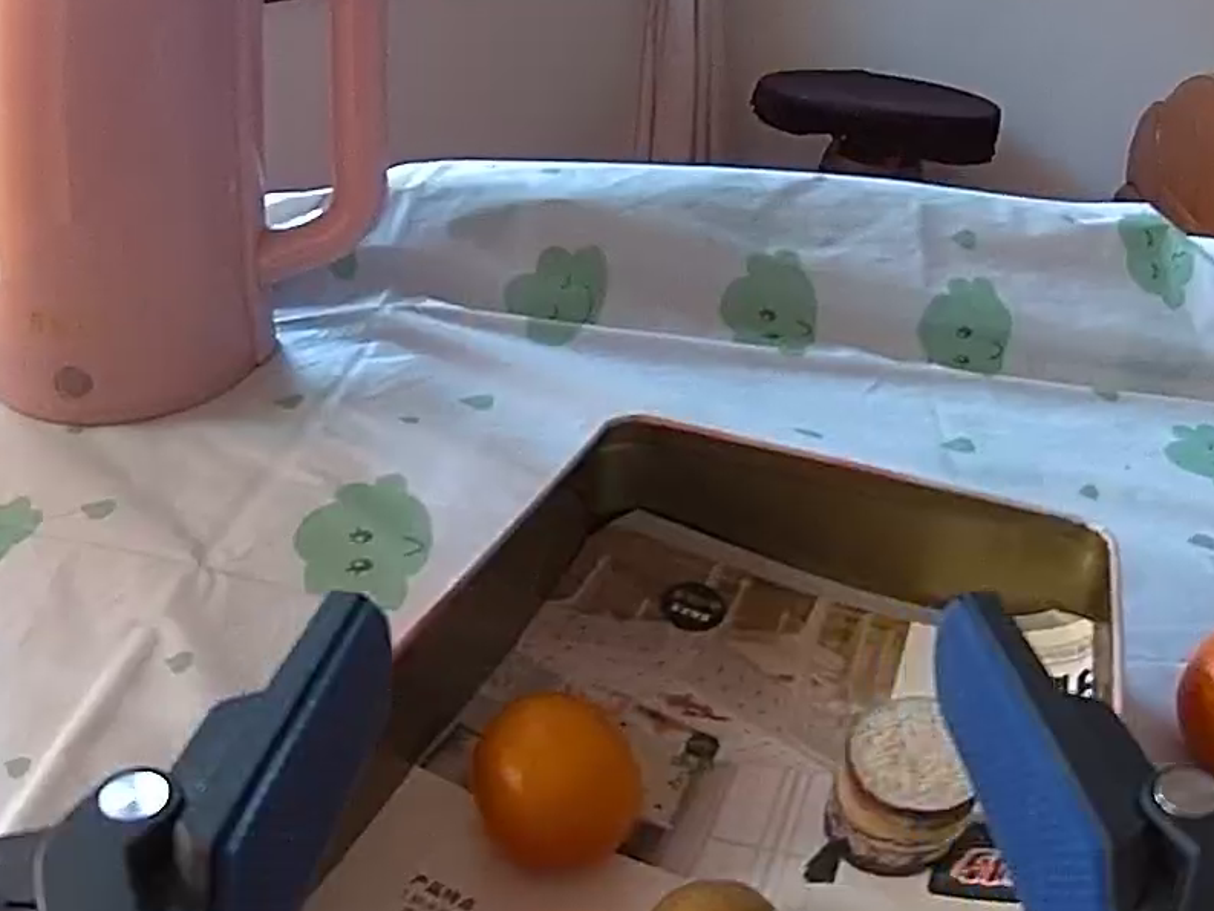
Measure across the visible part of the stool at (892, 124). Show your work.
Real span: about 56.0 cm
Edges: (755, 112), (998, 134)
Span in pixels = sqrt((998 - 755)^2 + (134 - 112)^2) = 244 px
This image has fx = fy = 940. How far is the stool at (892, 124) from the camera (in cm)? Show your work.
Distance = focal length * real span / span in pixels = 940 * 56.0 / 244 = 215.7 cm
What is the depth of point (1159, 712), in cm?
22.3
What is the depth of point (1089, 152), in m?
2.310
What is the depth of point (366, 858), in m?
0.178
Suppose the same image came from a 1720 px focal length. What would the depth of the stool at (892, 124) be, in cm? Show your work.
Distance = focal length * real span / span in pixels = 1720 * 56.0 / 244 = 394.8 cm
